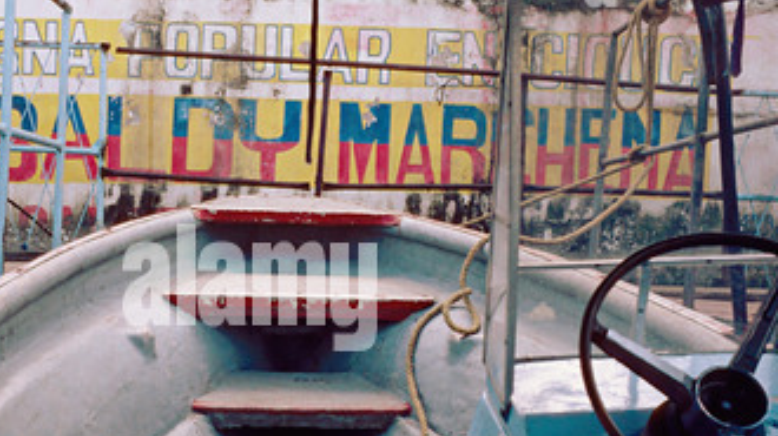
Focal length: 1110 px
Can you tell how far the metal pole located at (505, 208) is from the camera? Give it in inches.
Approx. 82.4 in.
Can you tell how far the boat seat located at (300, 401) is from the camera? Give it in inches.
Approx. 111.0 in.
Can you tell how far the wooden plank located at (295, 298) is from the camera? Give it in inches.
Approx. 119.5 in.
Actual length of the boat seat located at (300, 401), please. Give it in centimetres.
Approx. 54.7 cm.
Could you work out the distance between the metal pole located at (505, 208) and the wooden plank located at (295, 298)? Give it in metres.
Approx. 1.020 m.
